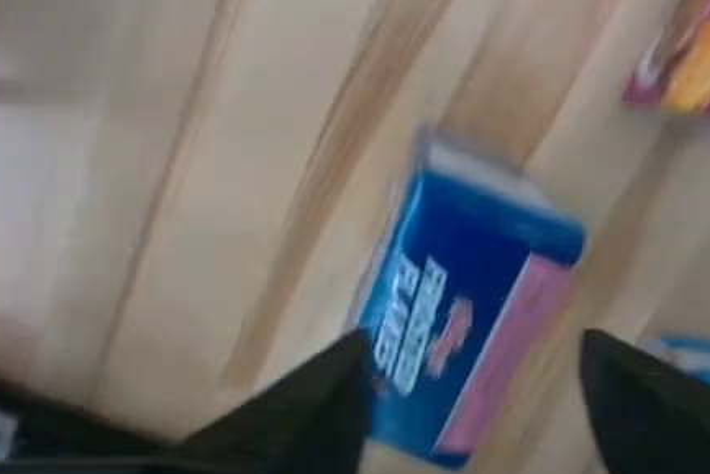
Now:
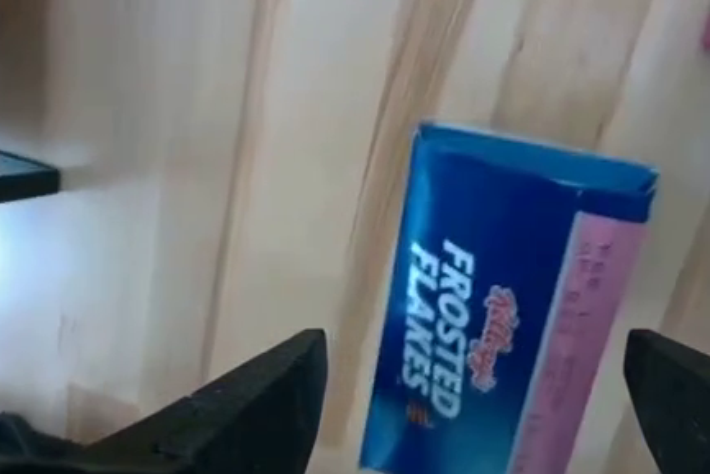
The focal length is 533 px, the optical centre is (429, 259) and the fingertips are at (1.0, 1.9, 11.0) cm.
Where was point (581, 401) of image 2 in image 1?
[500, 392]
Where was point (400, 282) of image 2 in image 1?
[385, 281]
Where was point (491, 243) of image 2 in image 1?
[462, 267]
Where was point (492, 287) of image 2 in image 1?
[456, 299]
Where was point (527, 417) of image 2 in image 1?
[462, 398]
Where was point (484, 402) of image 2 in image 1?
[433, 383]
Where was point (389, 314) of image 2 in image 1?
[369, 303]
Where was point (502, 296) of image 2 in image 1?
[462, 306]
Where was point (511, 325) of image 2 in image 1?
[465, 330]
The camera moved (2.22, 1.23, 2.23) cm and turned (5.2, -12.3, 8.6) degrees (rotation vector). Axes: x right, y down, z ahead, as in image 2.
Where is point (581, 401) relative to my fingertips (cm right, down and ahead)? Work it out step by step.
In image 1: (500, 392)
Lens distortion: small
Without the rotation = (500, 392) rotated by (-5.2, 12.3, -8.6) degrees = (650, 432)
Shift in x = 650 - 581 = 69 px
Pixels from centre = 650 - 429 = 221 px
Depth = (focal length · move right - pixels from centre · move ahead) / shift = (533 · 2.22 - 221 · 2.23) / 69 = (1183.26 - 492.83) / 69 = 690.43 / 69 = 10.0 cm
Right of the camera = (x - centre x) · depth / focal length = (581 - 429) · 10.0 / 533 = 2.9 cm
Down from the camera = (y - centre y) · depth / focal length = (401 - 259) · 10.0 / 533 = 2.7 cm
Offset = (right, down, depth) - fingertips = (2.9, 2.7, 10.0) - (1.0, 1.9, 11.0) = (1.9, 0.8, -1.0) cm
Would the fingertips close on that exact spot? yes
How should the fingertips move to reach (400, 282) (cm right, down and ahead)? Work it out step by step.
In image 1: (385, 281)
Lens distortion: small
Without the rotation = (385, 281) rotated by (-5.2, 12.3, -8.6) degrees = (507, 328)
Shift in x = 507 - 400 = 107 px
Pixels from centre = 507 - 429 = 78 px
Depth = (focal length · move right - pixels from centre · move ahead) / shift = (533 · 2.22 - 78 · 2.23) / 107 = (1183.26 - 173.94) / 107 = 1009.32 / 107 = 9.4 cm
Right of the camera = (x - centre x) · depth / focal length = (400 - 429) · 9.4 / 533 = -0.5 cm
Down from the camera = (y - centre y) · depth / focal length = (282 - 259) · 9.4 / 533 = 0.4 cm
Offset = (right, down, depth) - fingertips = (-0.5, 0.4, 9.4) - (1.0, 1.9, 11.0) = (-1.5, -1.5, -1.6) cm
Would the fingertips close on that exact spot? no
